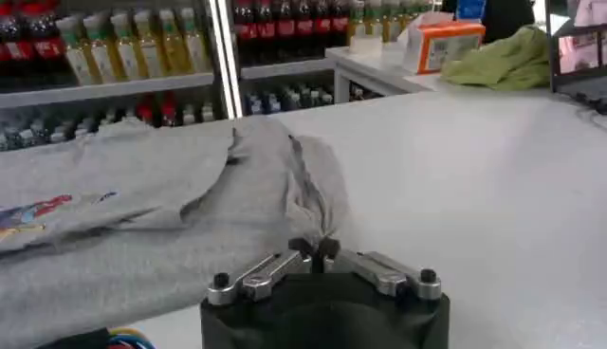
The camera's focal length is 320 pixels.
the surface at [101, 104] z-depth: 1090 mm
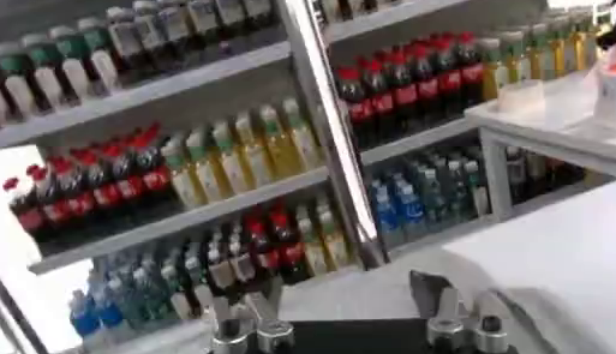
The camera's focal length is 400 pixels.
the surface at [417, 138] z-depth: 1168 mm
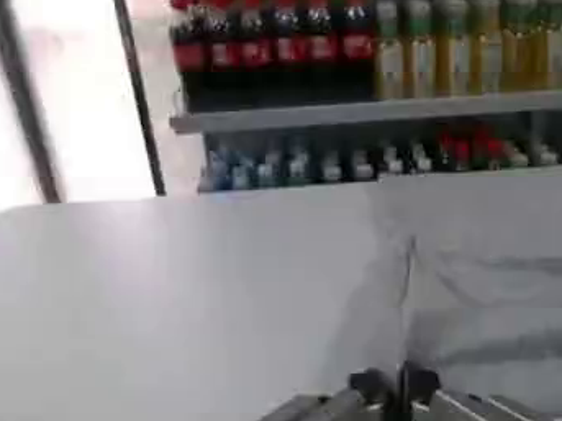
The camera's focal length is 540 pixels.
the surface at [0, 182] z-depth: 2105 mm
